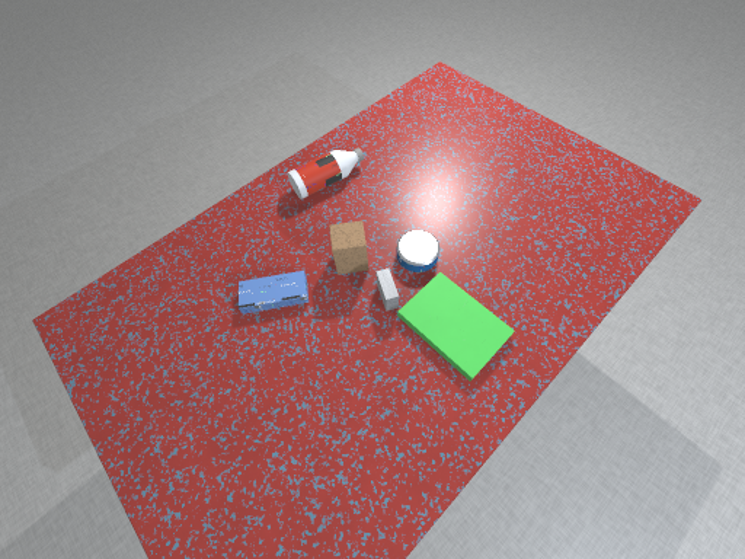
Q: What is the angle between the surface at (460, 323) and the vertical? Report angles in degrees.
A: 90 degrees
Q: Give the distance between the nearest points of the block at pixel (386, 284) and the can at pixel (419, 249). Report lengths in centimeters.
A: 4.1 cm
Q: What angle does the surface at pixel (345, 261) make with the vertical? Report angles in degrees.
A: 0 degrees
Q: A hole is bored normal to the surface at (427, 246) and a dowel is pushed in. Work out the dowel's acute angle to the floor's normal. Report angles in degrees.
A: 0 degrees
